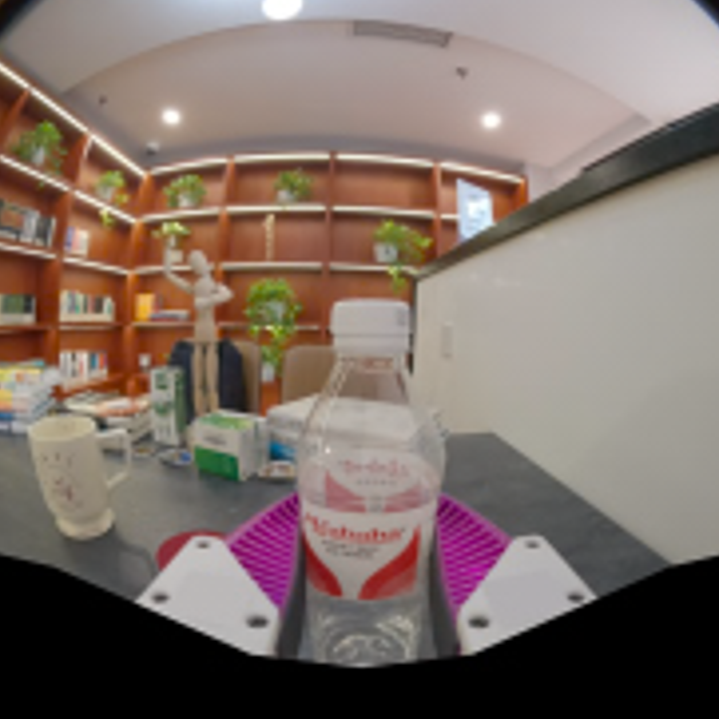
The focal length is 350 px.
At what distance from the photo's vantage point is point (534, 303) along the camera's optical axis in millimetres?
530

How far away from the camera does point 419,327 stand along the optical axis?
1.370 meters

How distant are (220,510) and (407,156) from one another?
258.3 cm

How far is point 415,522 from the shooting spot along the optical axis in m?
0.107

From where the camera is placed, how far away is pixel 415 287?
1.453 metres

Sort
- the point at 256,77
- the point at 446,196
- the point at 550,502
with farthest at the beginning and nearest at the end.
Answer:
the point at 446,196 > the point at 256,77 > the point at 550,502

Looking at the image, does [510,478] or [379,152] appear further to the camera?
[379,152]

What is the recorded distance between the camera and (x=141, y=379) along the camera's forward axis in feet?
7.890

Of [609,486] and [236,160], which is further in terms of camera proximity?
[236,160]

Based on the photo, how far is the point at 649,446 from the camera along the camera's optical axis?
259mm

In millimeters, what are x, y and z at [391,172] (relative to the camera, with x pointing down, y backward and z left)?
(-1432, -2392, -241)

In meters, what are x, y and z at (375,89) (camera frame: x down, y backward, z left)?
(-1.605, -1.600, -0.090)

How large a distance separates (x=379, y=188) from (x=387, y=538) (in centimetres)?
266.1

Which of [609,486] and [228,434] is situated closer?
[609,486]

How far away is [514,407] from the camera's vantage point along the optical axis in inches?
23.29

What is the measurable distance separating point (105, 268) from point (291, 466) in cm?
230.4

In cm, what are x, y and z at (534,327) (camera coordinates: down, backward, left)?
(-5.3, -53.2, -29.4)

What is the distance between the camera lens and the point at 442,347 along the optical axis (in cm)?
105.6

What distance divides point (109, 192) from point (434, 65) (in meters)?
2.249

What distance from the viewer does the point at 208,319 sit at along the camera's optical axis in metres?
0.515

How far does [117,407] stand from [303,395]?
61.7 centimetres

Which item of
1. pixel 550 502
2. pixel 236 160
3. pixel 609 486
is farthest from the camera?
pixel 236 160

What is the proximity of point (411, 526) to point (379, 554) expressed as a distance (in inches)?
0.58
